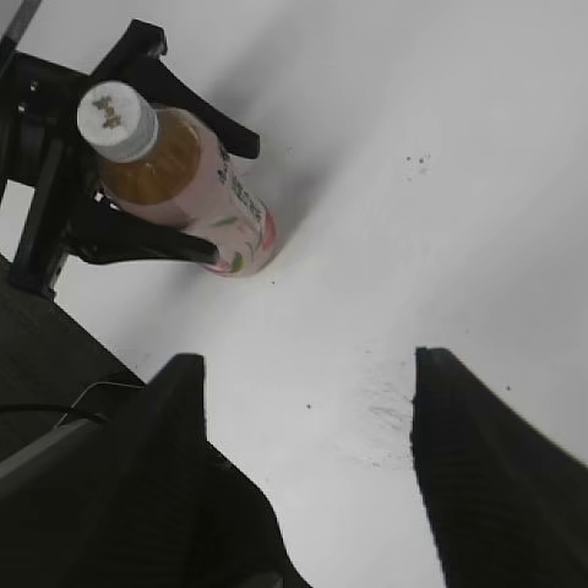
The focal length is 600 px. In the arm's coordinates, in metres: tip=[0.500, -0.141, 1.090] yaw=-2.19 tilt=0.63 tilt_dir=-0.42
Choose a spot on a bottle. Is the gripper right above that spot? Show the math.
Bottle: pixel (186, 184)
Spot straight below the gripper: (366, 389)
Offset right in the image ≈ -0.076 m
Offset up in the image ≈ 0.098 m
Image right, in the arm's axes = (cos(yaw), sin(yaw)) = (cos(-2.19), sin(-2.19)) = (-0.580, -0.814)
Image up, in the arm's axes = (-sin(yaw), cos(yaw)) = (0.814, -0.580)
Move = offset right * image right + offset up * image up = -0.076 * (-0.580, -0.814) + 0.098 * (0.814, -0.580) = (0.124, 0.005) m
New position = tip + move = (0.500, -0.141) + (0.124, 0.005) = (0.624, -0.136) m
Length of the move = sqrt(0.124^2 + 0.005^2) = 0.124 m
Lined up (within 0.02 m)? 0.124 >= 0.02, so no
